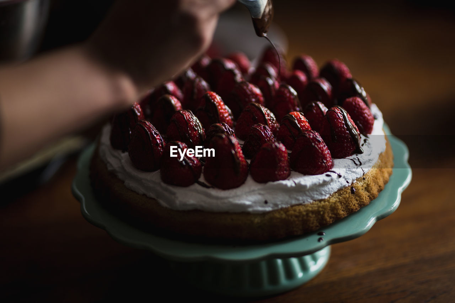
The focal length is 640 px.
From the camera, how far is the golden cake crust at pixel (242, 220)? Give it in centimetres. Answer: 47.7 centimetres
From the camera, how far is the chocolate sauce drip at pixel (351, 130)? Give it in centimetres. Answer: 51.2 centimetres
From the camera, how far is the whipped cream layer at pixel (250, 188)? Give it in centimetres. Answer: 48.2 centimetres
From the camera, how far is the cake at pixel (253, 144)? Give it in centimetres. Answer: 50.5 centimetres
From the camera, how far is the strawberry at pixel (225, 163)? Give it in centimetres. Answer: 47.9 centimetres
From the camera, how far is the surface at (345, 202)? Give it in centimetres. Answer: 49.5 centimetres
